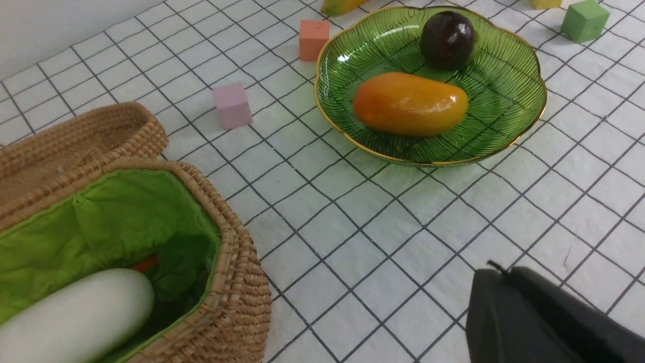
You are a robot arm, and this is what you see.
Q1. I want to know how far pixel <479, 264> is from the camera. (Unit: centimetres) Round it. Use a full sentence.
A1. Pixel <479, 264> has a depth from the camera of 42 centimetres.

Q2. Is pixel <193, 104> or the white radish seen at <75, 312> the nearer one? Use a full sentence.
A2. Between the white radish seen at <75, 312> and pixel <193, 104>, the nearer to the camera turns out to be the white radish seen at <75, 312>.

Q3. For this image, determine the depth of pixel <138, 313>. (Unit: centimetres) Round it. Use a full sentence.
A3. The distance between the lens and pixel <138, 313> is 35 centimetres.

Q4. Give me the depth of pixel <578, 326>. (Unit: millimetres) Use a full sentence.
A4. Pixel <578, 326> lies at roughly 90 millimetres from the camera.

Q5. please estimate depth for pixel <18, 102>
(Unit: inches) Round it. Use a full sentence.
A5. Relative to the camera, pixel <18, 102> sits at a depth of 24 inches.

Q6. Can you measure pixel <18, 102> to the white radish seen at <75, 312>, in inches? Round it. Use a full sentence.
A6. Between pixel <18, 102> and the white radish seen at <75, 312>, the distance is 16 inches.

